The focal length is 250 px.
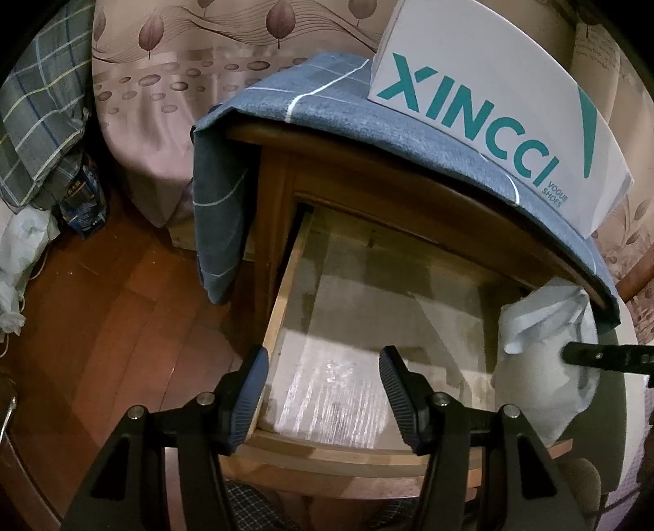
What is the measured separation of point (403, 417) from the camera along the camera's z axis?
0.076 metres

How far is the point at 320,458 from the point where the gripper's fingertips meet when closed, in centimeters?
10.8

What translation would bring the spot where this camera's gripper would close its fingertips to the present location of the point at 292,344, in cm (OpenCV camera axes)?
(-3.3, 3.7, 14.8)

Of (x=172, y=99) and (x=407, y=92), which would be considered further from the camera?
(x=172, y=99)

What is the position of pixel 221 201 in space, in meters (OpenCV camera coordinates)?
(-0.081, -0.064, 0.184)

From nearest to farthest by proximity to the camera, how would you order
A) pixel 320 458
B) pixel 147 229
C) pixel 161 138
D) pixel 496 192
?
pixel 496 192
pixel 320 458
pixel 161 138
pixel 147 229

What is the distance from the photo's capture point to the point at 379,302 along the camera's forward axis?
1.089 feet

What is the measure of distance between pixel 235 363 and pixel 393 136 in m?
0.522

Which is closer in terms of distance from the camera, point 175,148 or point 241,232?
point 241,232

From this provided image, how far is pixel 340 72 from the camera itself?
7.66 inches

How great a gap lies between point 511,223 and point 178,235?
25.72 inches

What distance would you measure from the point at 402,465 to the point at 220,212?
0.884ft

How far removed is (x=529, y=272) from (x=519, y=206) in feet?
0.485

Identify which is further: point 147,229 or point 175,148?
point 147,229

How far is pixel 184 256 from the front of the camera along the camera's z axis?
599mm

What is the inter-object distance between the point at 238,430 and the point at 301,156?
0.169 metres

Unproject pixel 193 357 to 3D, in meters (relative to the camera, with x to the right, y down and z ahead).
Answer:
(-0.284, 0.168, 0.484)

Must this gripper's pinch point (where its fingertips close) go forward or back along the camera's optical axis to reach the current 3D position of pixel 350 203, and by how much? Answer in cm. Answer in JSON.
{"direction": "forward", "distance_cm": 6.4}

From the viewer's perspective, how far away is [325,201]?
199 mm

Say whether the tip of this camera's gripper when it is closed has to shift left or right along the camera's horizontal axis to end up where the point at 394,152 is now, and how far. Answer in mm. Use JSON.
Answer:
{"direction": "right", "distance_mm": 35}

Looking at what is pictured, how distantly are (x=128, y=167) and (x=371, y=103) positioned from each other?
1.846 feet

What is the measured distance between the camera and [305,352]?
0.909ft

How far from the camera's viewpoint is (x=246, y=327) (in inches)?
21.68

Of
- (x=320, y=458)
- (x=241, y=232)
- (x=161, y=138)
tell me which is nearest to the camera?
(x=320, y=458)

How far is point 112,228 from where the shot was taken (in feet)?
1.898

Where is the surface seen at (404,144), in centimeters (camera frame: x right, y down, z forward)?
(3.9, -6.4, 10.2)

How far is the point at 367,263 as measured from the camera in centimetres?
35.9
